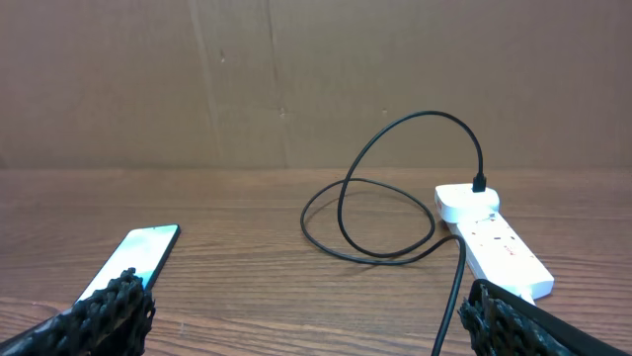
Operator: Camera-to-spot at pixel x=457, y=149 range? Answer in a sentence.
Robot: The z-distance from the camera to the spot at pixel x=457, y=149 is 0.583 m.
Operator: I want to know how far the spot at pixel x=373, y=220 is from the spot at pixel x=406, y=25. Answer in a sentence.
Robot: distance from the spot at pixel x=373, y=220 to the spot at pixel x=406, y=25 is roughly 0.316 m
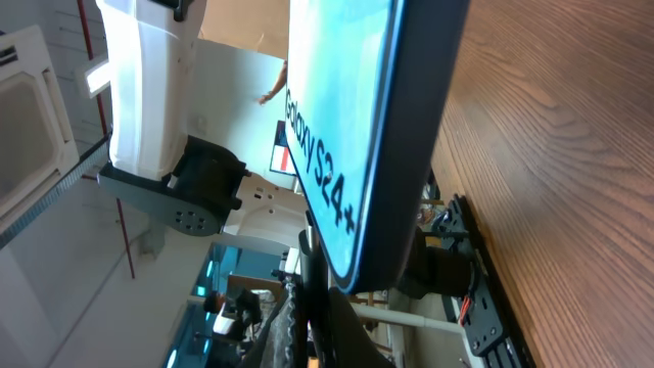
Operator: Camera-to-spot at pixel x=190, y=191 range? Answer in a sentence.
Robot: The z-distance from the camera to the spot at pixel x=190, y=191 is 0.339 m.
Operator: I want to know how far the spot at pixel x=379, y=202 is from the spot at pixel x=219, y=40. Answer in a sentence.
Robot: distance from the spot at pixel x=379, y=202 to the spot at pixel x=219, y=40 is roughly 0.980 m
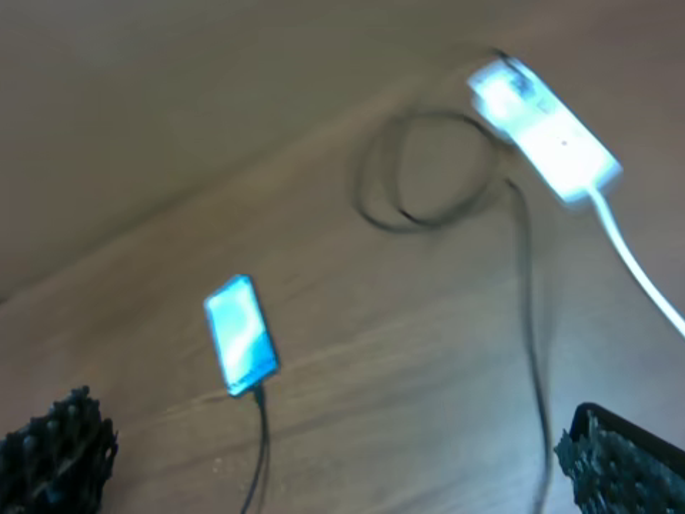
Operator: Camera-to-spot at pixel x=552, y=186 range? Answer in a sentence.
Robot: The z-distance from the camera to the spot at pixel x=552, y=186 is 0.468 m.
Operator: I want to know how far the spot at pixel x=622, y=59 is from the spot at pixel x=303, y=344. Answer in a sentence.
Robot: distance from the spot at pixel x=622, y=59 to the spot at pixel x=303, y=344 is roughly 0.494 m
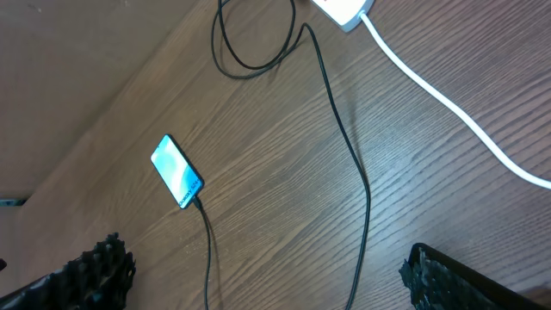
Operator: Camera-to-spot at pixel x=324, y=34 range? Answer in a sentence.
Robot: The z-distance from the camera to the spot at pixel x=324, y=34 is 0.452 m.
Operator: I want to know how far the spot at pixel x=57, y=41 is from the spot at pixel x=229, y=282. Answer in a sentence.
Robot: distance from the spot at pixel x=57, y=41 to the spot at pixel x=229, y=282 is roughly 0.591 m
